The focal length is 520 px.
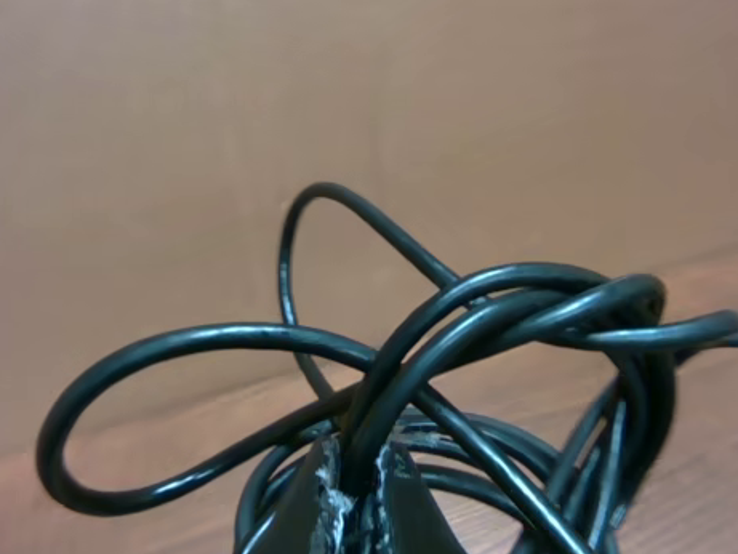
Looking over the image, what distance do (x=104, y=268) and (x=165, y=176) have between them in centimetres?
10.5

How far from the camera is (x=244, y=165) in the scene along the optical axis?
1.492 ft

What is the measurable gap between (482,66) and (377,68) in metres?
0.101

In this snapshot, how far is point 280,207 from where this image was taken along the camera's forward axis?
19.24 inches

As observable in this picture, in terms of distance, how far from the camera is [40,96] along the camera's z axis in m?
0.377

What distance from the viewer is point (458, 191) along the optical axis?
1.779 ft

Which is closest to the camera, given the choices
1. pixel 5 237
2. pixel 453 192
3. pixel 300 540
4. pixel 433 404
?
pixel 300 540

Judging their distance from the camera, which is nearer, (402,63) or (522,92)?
(402,63)

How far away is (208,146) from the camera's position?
0.435m

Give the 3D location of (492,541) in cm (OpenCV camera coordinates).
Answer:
(10.7, 22.9, 44.6)

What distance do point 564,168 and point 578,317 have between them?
52.5 centimetres

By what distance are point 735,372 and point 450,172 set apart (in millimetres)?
394

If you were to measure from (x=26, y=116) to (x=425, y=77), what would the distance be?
0.316 meters

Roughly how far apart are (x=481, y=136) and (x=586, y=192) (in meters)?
0.171

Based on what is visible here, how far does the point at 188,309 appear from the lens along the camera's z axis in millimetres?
519

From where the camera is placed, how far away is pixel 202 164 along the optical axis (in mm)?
442

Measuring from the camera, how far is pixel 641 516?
1.496 ft

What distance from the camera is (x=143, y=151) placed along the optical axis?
421mm

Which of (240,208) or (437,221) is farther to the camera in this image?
(437,221)

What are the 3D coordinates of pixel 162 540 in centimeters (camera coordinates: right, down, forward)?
(-18.6, 23.7, 46.4)

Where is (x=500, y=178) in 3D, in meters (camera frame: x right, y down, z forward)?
(0.139, -0.104, 0.550)

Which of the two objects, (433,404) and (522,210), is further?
(522,210)

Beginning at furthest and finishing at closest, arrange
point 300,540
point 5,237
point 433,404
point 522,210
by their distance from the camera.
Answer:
1. point 522,210
2. point 5,237
3. point 433,404
4. point 300,540
